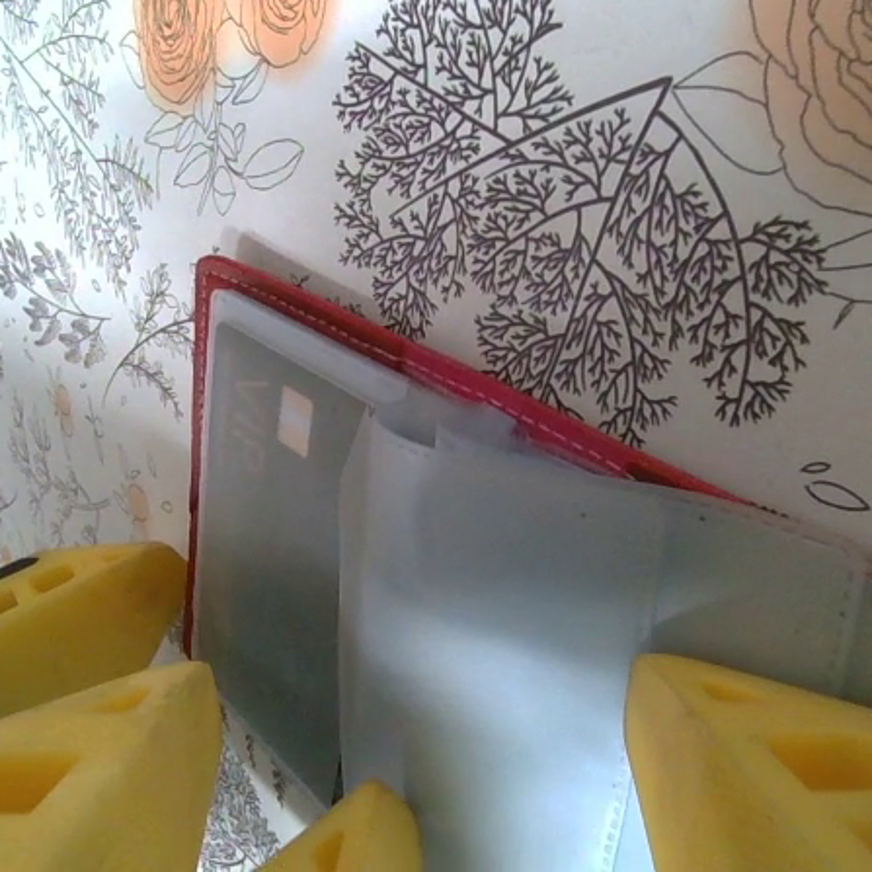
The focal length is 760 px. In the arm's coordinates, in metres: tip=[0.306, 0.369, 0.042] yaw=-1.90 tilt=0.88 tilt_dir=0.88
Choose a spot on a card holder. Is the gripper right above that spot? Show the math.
Card holder: pixel (566, 434)
Where the gripper would land: (500, 656)
Gap right in the image ≈ 0.003 m
Gap up in the image ≈ 0.029 m
Image right, in the arm's axes = (cos(yaw), sin(yaw)) = (cos(-1.90), sin(-1.90)) = (-0.323, -0.946)
Image up, in the arm's axes = (-sin(yaw), cos(yaw)) = (0.946, -0.323)
Move = gap right × image right + gap up × image up = 0.003 × (-0.323, -0.946) + 0.029 × (0.946, -0.323) = (0.026, -0.012) m
Goal = tip + move = (0.306, 0.369) + (0.026, -0.012) = (0.332, 0.357) m
Length of the move = √(0.026² + (-0.012)²) = 0.029 m
Lined up (within 0.02 m)? 0.029 ≥ 0.02, so no
